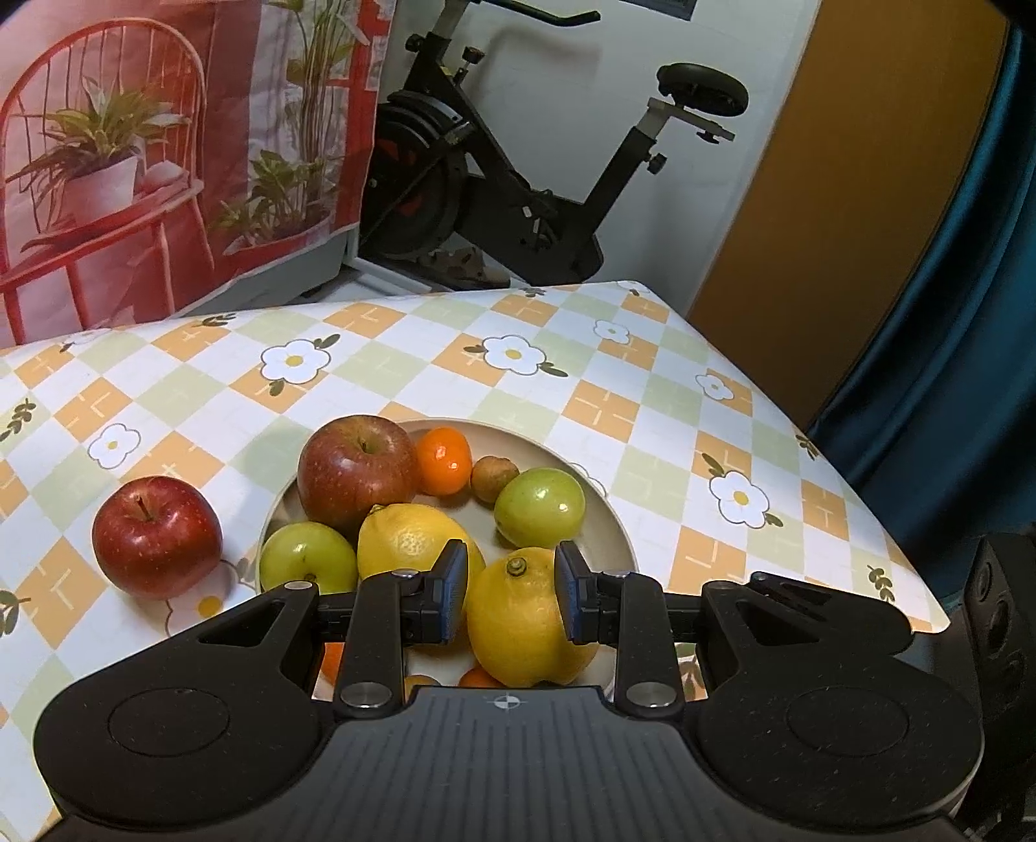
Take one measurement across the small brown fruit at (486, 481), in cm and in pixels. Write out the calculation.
Real size ≈ 2.7 cm
Endpoints: (475, 495), (506, 458)
Size in pixels = √((506 - 475)² + (495 - 458)²) = 48 px
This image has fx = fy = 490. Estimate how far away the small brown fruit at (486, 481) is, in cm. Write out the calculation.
Distance = focal length × real size / size in pixels = 490 × 2.7 / 48 = 27.6 cm
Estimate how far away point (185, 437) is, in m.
0.267
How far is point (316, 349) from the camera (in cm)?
35.5
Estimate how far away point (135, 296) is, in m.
0.652
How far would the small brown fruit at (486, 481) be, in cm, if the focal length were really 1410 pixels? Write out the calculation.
Distance = focal length × real size / size in pixels = 1410 × 2.7 / 48 = 79.3 cm
